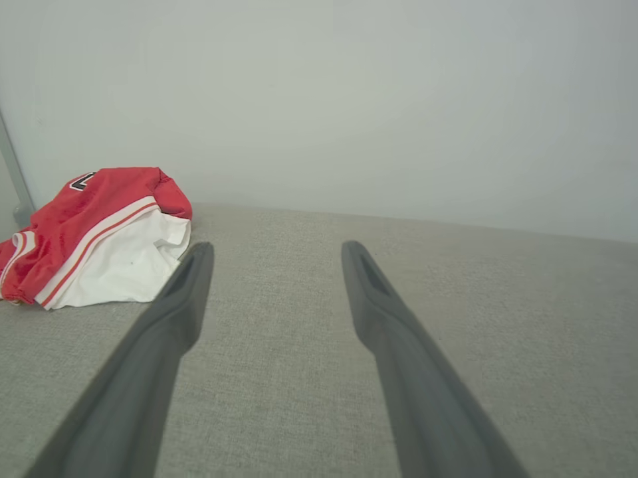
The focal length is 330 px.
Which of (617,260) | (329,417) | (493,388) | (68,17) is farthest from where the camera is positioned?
(68,17)

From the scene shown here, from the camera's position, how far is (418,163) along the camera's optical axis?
0.635 metres

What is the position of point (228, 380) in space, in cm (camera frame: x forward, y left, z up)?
(22.7, 6.5, -10.1)

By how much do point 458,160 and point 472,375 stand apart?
0.480 meters

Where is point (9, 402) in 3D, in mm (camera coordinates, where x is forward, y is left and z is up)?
(197, 212, -114)

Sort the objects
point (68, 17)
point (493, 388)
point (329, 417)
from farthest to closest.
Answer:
point (68, 17) > point (493, 388) > point (329, 417)

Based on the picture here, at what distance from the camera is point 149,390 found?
61 mm

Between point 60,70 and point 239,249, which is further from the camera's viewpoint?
point 60,70

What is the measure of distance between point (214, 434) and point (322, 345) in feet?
0.323

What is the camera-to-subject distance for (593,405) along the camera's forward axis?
23.3cm

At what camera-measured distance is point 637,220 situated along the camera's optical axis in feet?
2.189

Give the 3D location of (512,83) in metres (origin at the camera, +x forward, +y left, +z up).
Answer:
(0.561, -0.328, 0.265)

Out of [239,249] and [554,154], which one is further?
[554,154]

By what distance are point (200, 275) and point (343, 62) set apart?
1.871ft

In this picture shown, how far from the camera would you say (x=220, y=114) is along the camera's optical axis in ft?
1.990

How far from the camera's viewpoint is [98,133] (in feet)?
2.090

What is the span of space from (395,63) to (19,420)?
0.644 meters

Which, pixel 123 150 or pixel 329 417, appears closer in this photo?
pixel 329 417

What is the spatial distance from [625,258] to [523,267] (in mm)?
163

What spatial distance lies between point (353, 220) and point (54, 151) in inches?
27.50

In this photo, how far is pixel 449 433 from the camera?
0.179 feet

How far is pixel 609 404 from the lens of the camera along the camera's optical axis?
0.235 meters

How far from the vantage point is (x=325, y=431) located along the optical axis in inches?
8.08
